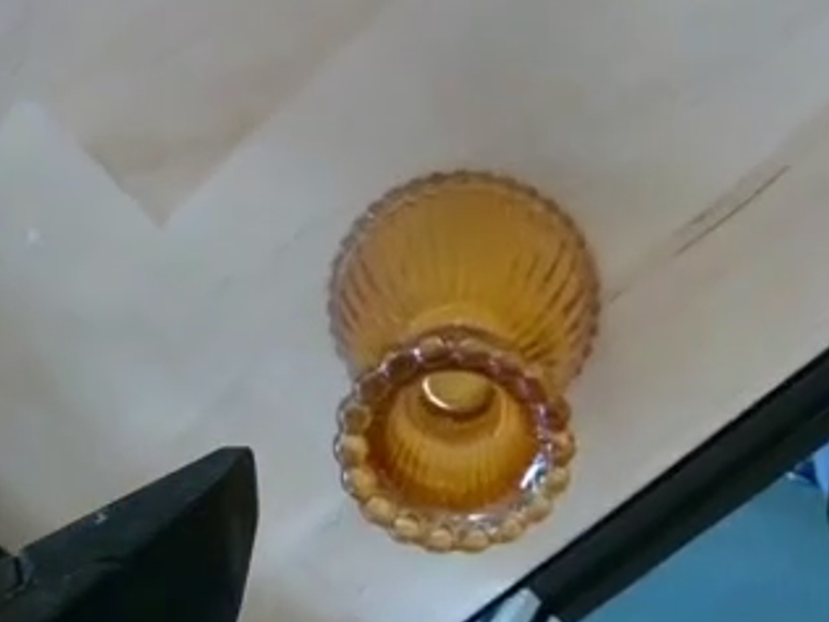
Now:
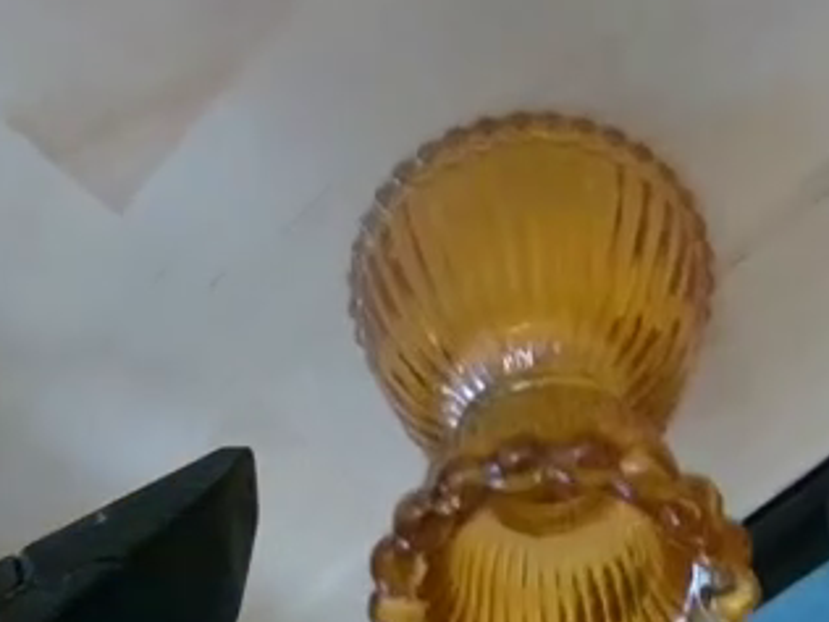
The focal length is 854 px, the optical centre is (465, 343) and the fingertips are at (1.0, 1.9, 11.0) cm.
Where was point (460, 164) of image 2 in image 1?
[417, 203]
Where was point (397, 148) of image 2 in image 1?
[371, 191]
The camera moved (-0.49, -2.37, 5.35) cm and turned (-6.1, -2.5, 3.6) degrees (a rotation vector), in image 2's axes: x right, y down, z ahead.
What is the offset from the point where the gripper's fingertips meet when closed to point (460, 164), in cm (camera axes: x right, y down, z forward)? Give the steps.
In image 1: (417, 203)
Lens distortion: small
With the camera's turn undone = (417, 203) rotated by (6.1, 2.5, -3.6) degrees = (442, 110)
Parallax in y = 110 - 164 = -54 px
Pixels from centre = 110 - 343 = -233 px
Depth = (focal length * move down - pixels from centre * move ahead) / parallax = (854 * (-2.37) - (-233) * 5.35) / (-54) = (-2023.98 - (-1246.55)) / (-54) = -777.43 / (-54) = 14.4 cm
Right of the camera = (x - centre x) * depth / focal length = (460 - 465) * 14.4 / 854 = -0.1 cm
Down from the camera = (y - centre y) * depth / focal length = (164 - 343) * 14.4 / 854 = -3.0 cm
Offset = (right, down, depth) - fingertips = (-0.1, -3.0, 14.4) - (1.0, 1.9, 11.0) = (-1.1, -4.9, 3.4) cm
If I closed now, would that point be between the fingertips? no
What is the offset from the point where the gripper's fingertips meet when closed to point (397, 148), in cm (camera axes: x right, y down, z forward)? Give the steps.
In image 1: (371, 191)
Lens distortion: small
With the camera's turn undone = (371, 191) rotated by (6.1, 2.5, -3.6) degrees = (394, 101)
Parallax in y = 101 - 148 = -47 px
Pixels from centre = 101 - 343 = -242 px
Depth = (focal length * move down - pixels from centre * move ahead) / parallax = (854 * (-2.37) - (-242) * 5.35) / (-47) = (-2023.98 - (-1294.7)) / (-47) = -729.28 / (-47) = 15.5 cm
Right of the camera = (x - centre x) * depth / focal length = (397 - 465) * 15.5 / 854 = -1.2 cm
Down from the camera = (y - centre y) * depth / focal length = (148 - 343) * 15.5 / 854 = -3.5 cm
Offset = (right, down, depth) - fingertips = (-1.2, -3.5, 15.5) - (1.0, 1.9, 11.0) = (-2.2, -5.4, 4.5) cm
If I closed now, would that point be between the fingertips? no
